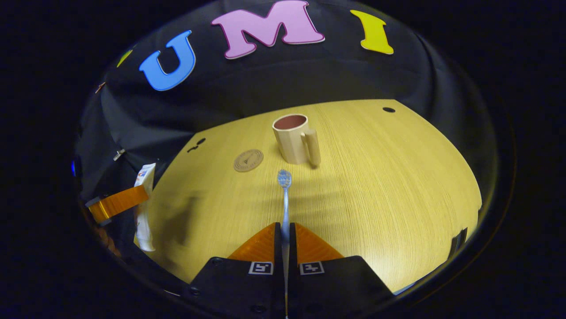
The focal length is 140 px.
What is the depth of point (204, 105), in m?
0.539
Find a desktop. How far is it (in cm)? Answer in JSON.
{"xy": [376, 177], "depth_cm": 23.2}
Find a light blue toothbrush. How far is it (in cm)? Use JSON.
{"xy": [285, 184], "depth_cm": 16.4}
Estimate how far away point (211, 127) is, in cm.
67.1
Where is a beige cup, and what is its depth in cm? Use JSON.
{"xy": [294, 139], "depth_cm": 27.8}
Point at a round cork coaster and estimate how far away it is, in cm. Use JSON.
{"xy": [248, 160], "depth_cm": 38.7}
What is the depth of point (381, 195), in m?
0.201
